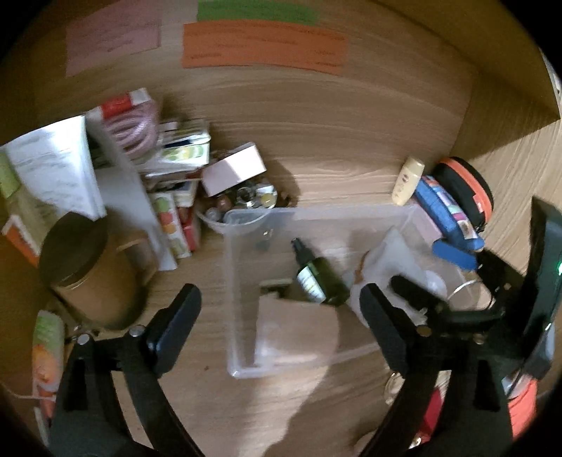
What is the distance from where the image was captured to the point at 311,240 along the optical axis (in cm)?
26.8

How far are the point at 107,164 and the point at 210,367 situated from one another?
0.657 feet

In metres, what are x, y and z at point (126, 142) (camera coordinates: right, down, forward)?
(-0.131, -0.075, 0.140)

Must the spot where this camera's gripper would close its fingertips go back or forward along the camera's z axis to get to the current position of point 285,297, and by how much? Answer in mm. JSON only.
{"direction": "forward", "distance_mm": 106}

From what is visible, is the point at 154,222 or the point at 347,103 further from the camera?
the point at 347,103

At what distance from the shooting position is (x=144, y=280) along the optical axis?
0.200 metres

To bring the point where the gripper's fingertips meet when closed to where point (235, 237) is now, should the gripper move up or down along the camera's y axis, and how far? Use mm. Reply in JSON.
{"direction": "up", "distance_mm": 28}

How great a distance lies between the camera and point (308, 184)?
0.338 metres

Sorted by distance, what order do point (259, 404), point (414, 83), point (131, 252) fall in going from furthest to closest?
point (414, 83) → point (131, 252) → point (259, 404)

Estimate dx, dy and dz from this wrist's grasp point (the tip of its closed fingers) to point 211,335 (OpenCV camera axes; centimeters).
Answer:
(-7.0, 7.3, 6.7)

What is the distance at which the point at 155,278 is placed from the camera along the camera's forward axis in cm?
23.2

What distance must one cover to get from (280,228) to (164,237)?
12.8 cm

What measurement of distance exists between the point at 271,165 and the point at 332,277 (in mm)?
174

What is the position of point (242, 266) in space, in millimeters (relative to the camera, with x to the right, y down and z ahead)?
(-46, 43, 259)

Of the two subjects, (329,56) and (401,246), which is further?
(329,56)

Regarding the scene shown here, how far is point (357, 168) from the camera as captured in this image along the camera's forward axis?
1.117ft

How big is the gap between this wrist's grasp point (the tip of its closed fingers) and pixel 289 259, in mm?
142

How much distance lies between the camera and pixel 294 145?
0.929 ft

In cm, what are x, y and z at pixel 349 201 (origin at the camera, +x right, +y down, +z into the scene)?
(12.7, -5.5, 38.2)

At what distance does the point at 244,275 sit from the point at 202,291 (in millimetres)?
54

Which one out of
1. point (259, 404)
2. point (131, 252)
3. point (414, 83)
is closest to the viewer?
point (259, 404)

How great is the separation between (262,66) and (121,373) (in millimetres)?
369

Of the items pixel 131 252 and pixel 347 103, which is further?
pixel 347 103

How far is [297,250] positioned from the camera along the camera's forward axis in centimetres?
24.5

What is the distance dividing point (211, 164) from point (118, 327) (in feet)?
0.689

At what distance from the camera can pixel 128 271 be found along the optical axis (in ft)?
0.566

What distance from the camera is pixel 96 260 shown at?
12.2 centimetres
